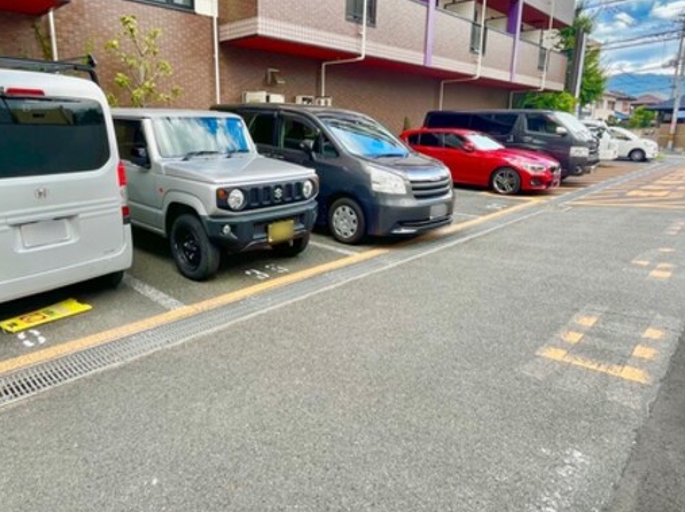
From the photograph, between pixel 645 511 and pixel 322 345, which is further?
pixel 322 345

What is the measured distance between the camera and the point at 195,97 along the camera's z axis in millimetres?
9033

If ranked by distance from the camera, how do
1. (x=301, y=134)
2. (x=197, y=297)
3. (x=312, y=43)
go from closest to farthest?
(x=197, y=297), (x=301, y=134), (x=312, y=43)

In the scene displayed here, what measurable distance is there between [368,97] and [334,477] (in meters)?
12.3

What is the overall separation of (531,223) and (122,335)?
6.56 metres

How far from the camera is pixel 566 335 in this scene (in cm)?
383

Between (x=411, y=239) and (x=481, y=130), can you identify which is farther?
(x=481, y=130)

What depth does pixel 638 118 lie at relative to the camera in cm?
4219

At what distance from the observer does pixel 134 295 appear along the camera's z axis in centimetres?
428

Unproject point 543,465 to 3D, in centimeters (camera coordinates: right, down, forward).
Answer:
(94, 99, 238)

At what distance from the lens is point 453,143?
36.5ft

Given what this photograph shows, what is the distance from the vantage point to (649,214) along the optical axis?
29.5ft

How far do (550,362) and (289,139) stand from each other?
4606mm

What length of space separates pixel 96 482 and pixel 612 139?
22.9m

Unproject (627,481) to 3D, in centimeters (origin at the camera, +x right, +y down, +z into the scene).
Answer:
(127, 102, 231)

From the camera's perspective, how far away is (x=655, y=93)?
82.3 meters

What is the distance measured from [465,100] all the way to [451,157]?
26.7 feet

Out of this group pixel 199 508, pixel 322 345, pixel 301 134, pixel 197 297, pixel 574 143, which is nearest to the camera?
pixel 199 508

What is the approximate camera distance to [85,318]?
3750 mm

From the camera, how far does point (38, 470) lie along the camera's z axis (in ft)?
7.00

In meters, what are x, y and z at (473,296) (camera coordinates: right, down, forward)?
(1.20, 0.37, 4.59)

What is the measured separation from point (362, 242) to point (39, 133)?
4012mm

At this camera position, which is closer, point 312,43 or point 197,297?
point 197,297
